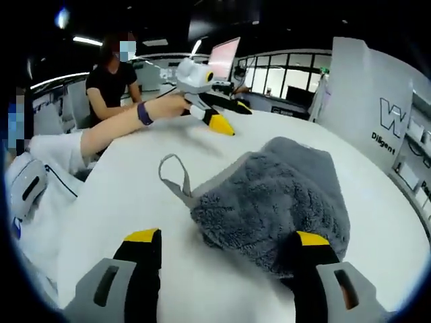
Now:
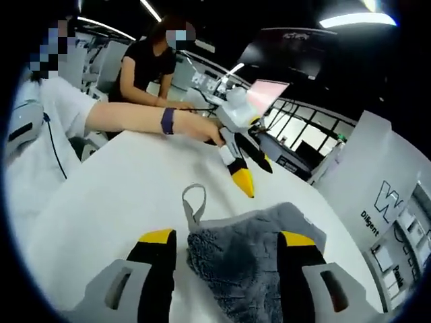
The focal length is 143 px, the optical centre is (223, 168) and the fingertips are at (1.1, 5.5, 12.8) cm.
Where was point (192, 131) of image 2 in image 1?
[165, 112]
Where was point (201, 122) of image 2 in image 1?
[168, 101]
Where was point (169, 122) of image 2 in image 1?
[145, 114]
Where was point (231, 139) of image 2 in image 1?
[197, 99]
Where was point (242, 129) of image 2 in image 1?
[203, 88]
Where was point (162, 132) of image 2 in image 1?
[143, 125]
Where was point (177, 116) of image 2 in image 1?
[148, 105]
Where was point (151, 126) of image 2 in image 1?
[133, 125]
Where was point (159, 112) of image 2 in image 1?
[134, 111]
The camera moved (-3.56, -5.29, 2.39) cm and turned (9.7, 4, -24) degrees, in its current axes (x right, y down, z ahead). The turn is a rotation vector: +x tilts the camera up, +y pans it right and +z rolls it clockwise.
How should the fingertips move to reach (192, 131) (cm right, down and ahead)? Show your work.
Match in image 1: (165, 112)
Lens distortion: too large to triangulate
Estimated depth ≈ 28.4 cm
Right of the camera ≈ -6.5 cm
Down from the camera ≈ -7.6 cm
From the fingertips = (right, down, depth) - fingertips = (-6.5, -7.6, 28.4) - (1.1, 5.5, 12.8) = (-7.6, -13.1, 15.6) cm
Would closing now pinch that exact spot? no
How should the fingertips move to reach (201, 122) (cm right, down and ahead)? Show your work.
Match in image 1: (168, 101)
Lens distortion: too large to triangulate
Estimated depth ≈ 27.2 cm
Right of the camera ≈ -4.5 cm
Down from the camera ≈ -9.0 cm
From the fingertips = (right, down, depth) - fingertips = (-4.5, -9.0, 27.2) - (1.1, 5.5, 12.8) = (-5.6, -14.5, 14.4) cm
Would closing now pinch that exact spot? no
